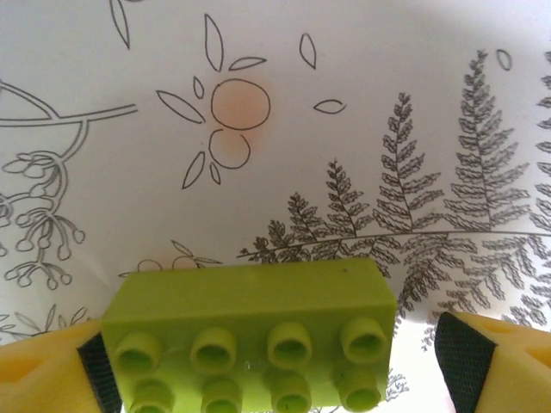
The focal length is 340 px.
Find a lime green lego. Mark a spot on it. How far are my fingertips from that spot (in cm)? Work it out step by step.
Where the fingertips would meet: at (284, 329), depth ≈ 9.4 cm
Lime green lego: at (280, 337), depth ≈ 7.0 cm
Forward = object depth - fingertip depth = 7.0 - 9.4 = -2.4 cm
Right of the fingertips ≈ -0.1 cm
Down from the fingertips ≈ -0.7 cm
Distance = √(forward² + right² + down²) = √((-2.4)² + (-0.1)² + (-0.7)²) = 2.5 cm
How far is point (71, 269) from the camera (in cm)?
8.6
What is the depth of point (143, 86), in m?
0.07
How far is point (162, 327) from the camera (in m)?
0.07
